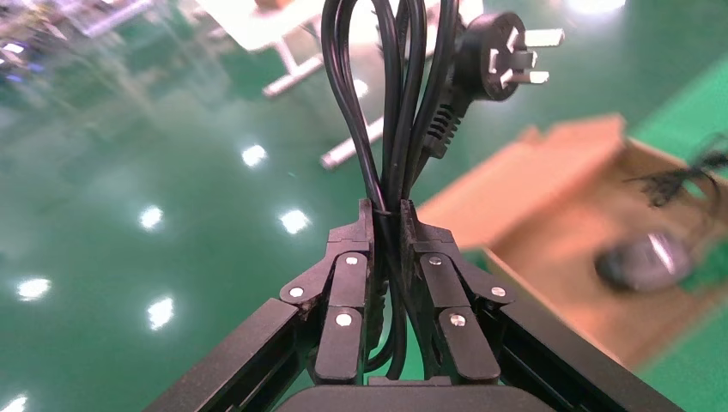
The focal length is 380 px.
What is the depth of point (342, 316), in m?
0.10
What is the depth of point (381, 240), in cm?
16.0
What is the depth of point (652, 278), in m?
0.39
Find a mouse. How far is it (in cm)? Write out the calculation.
Position in the image: (646, 263)
Edges: (634, 237), (652, 290)
Size in the image = sqrt((652 - 634)**2 + (290 - 237)**2) = 56 px
Actual size ~ 5.8 cm
Depth = focal length * actual size / size in the image = 380 * 5.8 / 56 = 39.4 cm
